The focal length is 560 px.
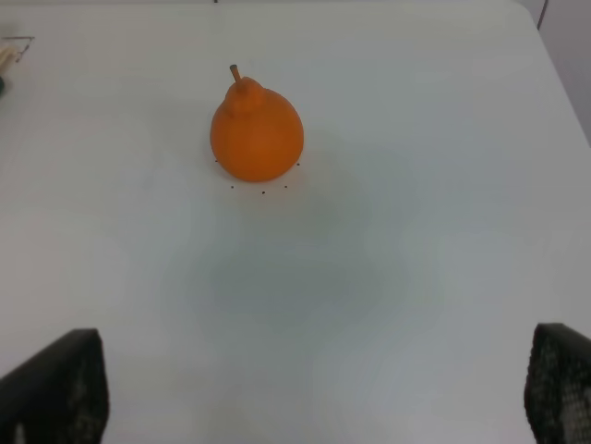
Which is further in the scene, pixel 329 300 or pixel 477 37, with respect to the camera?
pixel 477 37

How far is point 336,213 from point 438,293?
11.0 centimetres

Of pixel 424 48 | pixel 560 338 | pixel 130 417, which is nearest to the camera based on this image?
pixel 560 338

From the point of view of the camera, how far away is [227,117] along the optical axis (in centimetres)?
46.7

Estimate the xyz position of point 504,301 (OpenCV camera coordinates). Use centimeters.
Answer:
(15.7, 5.9, 42.9)

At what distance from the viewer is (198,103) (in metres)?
0.577

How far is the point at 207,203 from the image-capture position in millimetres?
489

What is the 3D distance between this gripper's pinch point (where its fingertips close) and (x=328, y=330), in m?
0.295

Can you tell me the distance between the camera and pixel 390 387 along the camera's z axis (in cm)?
38.4

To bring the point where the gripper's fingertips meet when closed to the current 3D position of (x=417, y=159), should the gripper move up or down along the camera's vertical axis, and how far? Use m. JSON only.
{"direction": "up", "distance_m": 0.089}

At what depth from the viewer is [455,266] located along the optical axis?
44.9 cm

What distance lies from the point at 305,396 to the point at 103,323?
0.512 feet

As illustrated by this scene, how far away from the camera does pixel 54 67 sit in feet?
1.998

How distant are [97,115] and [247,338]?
294 millimetres

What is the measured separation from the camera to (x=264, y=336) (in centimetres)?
40.7

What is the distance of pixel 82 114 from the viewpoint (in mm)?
562

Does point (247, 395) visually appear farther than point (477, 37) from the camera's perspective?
No

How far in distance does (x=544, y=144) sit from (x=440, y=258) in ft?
0.600

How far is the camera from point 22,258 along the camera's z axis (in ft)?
1.472

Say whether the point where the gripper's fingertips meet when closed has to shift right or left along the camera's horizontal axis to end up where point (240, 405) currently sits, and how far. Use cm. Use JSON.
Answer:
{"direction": "left", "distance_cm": 4.0}

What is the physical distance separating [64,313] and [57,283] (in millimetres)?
28

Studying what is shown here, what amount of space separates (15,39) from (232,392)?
49.7 cm

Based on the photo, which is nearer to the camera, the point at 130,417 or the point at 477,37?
the point at 130,417

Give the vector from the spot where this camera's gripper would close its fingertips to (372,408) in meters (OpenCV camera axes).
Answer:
(0.047, 0.093, 0.254)

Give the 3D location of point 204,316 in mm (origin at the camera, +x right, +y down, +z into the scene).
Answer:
(-69, 69, 417)

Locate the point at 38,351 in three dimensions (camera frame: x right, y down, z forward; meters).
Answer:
(-0.048, 0.024, 0.105)

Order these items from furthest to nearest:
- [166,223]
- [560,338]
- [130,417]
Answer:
[166,223]
[130,417]
[560,338]
